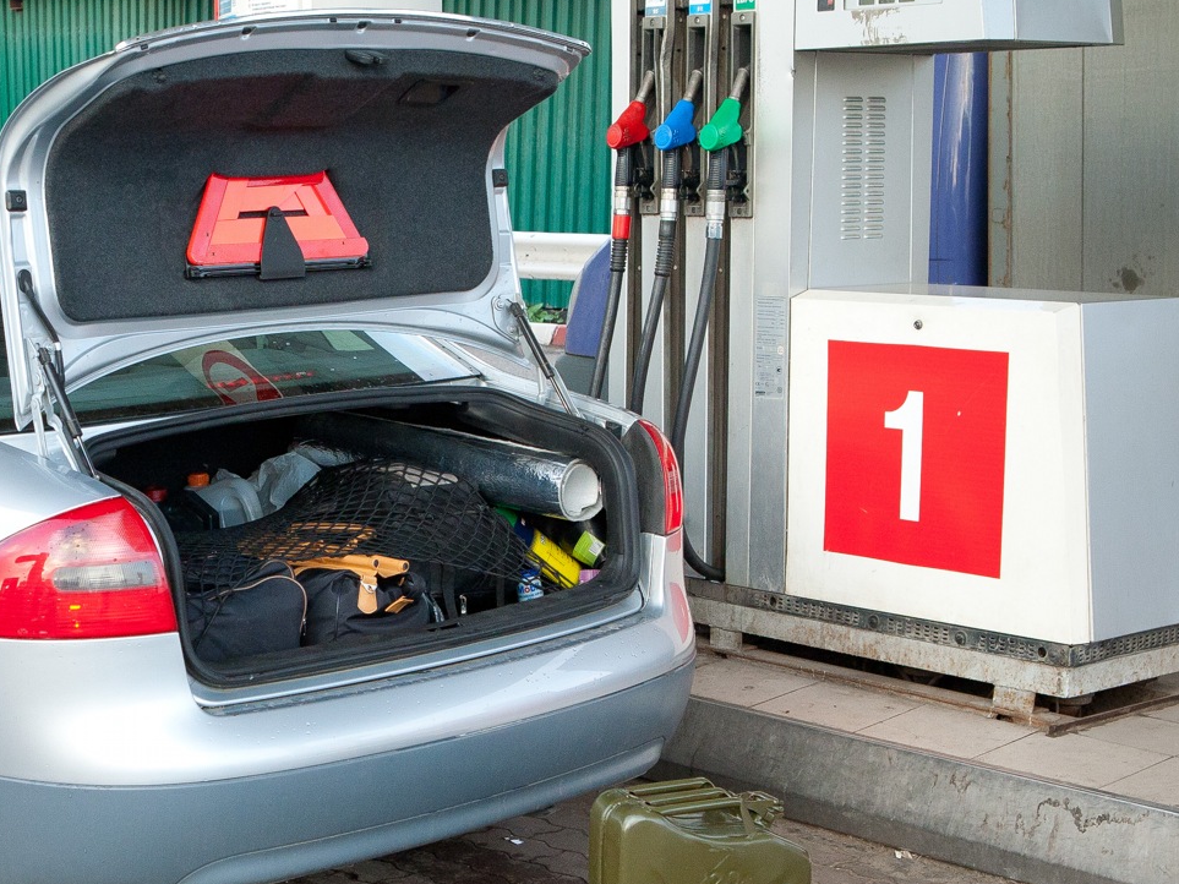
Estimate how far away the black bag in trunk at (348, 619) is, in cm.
445.3
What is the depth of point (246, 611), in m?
4.301
